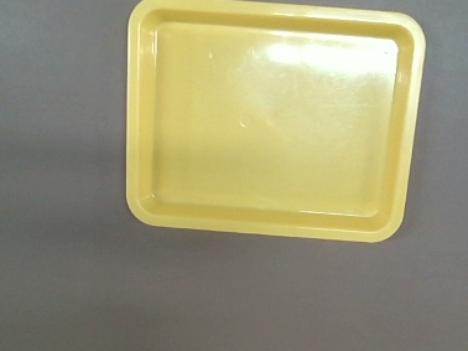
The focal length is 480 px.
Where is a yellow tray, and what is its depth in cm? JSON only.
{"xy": [273, 112], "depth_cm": 57.6}
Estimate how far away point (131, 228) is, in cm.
61.1
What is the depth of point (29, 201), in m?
0.61
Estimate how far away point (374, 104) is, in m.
0.57
